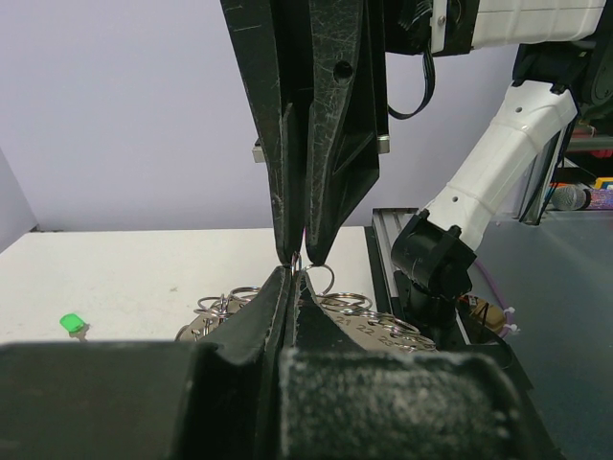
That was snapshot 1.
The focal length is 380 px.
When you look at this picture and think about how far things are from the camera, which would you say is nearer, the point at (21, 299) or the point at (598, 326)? It's the point at (598, 326).
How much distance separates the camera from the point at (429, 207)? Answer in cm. Roughly 44.9 cm.
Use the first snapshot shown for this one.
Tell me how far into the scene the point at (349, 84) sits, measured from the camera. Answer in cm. 15.5 cm or so.
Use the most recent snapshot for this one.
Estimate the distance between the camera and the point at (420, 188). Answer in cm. Estimated at 75.1 cm.
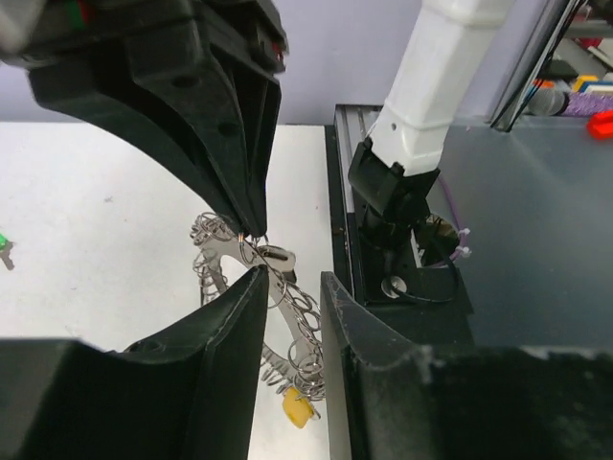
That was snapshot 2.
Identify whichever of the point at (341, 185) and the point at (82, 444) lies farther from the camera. The point at (341, 185) is deeper.
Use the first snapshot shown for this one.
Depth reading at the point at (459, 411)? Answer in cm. The camera is 3.0 cm from the point at (459, 411).
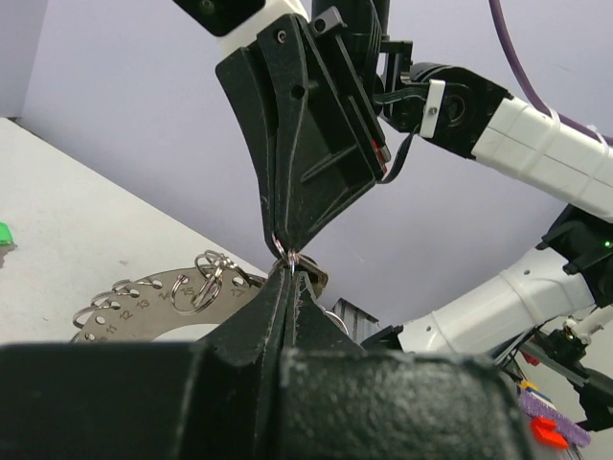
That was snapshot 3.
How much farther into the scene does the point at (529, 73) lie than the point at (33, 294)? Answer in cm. Roughly 14.8 cm.
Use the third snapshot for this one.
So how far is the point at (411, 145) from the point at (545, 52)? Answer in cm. roughly 23.2 cm
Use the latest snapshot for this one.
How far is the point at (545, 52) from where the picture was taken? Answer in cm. I'd estimate 55.7 cm.
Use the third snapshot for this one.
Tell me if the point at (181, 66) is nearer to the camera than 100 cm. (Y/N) Y
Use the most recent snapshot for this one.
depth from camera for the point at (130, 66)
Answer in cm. The point at (130, 66) sits about 67.9 cm away.
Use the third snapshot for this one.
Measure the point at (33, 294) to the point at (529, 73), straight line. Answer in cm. About 73.7 cm.
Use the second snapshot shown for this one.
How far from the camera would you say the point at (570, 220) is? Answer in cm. It's about 54.0 cm away.
